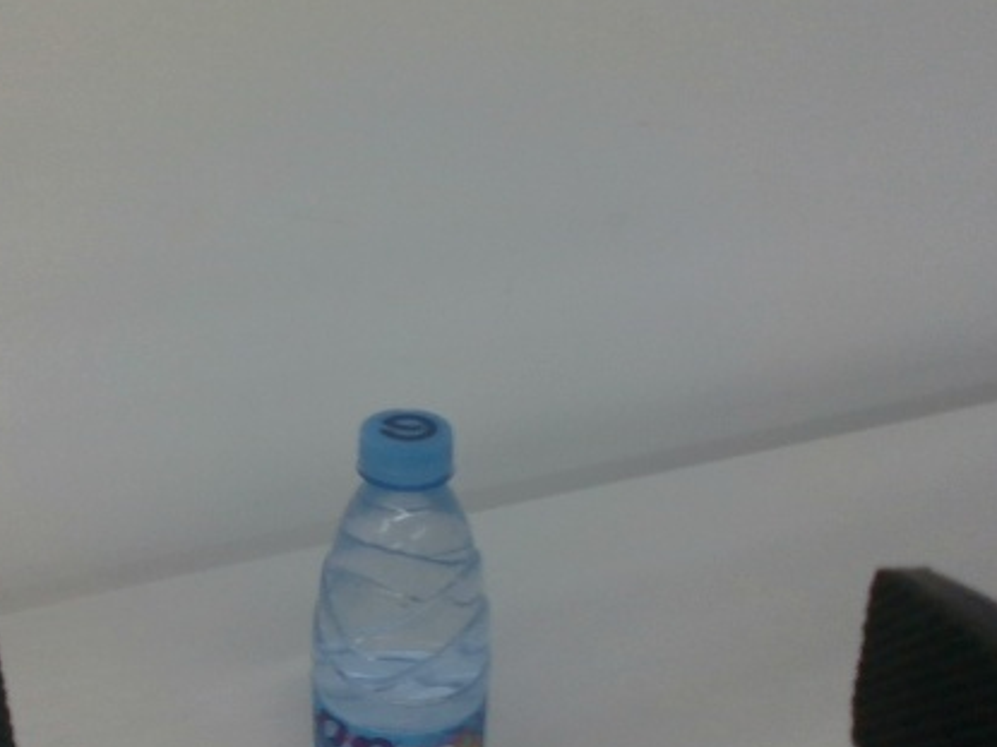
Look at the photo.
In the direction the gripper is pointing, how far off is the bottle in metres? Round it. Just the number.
0.21
